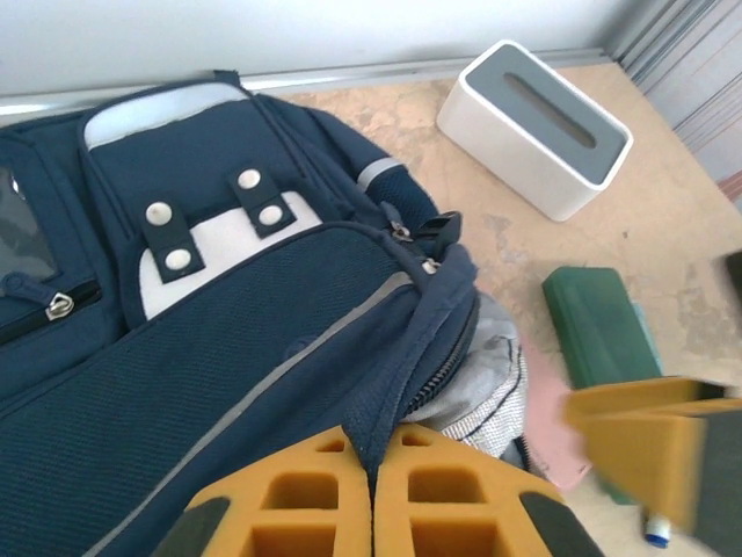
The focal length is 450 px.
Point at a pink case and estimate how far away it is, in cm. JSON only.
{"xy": [554, 443], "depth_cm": 32.7}
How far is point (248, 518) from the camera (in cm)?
5.9
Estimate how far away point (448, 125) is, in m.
0.475
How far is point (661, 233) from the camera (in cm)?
51.7
